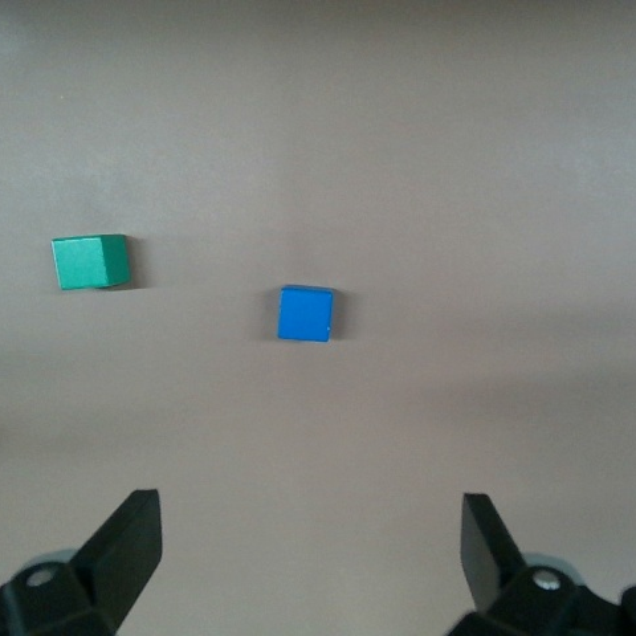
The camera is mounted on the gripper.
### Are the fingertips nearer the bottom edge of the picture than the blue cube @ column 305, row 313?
yes

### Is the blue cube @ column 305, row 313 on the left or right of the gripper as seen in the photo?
left

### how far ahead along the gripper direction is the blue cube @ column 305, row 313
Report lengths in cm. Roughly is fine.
34 centimetres

